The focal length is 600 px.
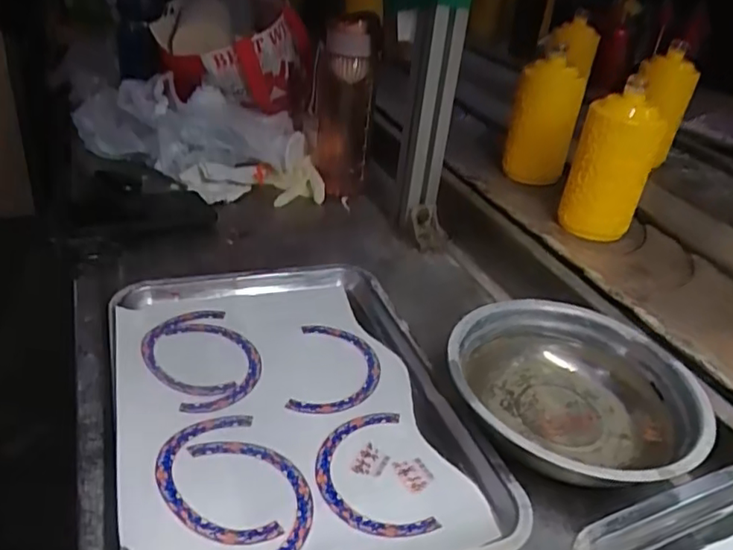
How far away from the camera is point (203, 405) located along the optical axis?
0.47 metres

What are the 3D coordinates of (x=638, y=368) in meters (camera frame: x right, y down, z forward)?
(0.231, 0.080, 0.508)

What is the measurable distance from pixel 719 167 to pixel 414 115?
594 millimetres

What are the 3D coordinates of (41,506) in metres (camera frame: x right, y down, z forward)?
(-0.518, 0.368, 0.950)

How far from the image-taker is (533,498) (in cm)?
43.6

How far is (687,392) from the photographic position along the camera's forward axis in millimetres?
479

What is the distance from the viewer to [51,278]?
1780mm

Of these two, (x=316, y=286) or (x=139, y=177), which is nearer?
(x=316, y=286)

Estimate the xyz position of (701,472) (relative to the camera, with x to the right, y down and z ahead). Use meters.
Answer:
(0.226, 0.134, 0.403)

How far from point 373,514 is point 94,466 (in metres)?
0.19

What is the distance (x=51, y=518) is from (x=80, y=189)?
0.51 meters

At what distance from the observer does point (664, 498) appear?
37.6cm

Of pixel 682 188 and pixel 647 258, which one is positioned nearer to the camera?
pixel 647 258

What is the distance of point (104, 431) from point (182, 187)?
39.1 cm

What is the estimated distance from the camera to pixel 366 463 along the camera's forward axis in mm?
439

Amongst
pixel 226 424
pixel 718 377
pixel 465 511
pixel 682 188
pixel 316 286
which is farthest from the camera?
pixel 682 188

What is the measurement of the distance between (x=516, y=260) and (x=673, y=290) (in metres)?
0.17

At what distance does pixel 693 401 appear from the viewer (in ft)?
1.54

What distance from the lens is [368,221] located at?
778 mm

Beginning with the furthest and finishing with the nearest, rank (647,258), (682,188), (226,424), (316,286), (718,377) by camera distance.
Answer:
(682,188) > (647,258) > (316,286) > (718,377) > (226,424)

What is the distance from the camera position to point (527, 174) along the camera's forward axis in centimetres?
84.7

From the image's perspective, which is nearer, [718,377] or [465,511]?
[465,511]

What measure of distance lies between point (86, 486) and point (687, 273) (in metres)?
0.63
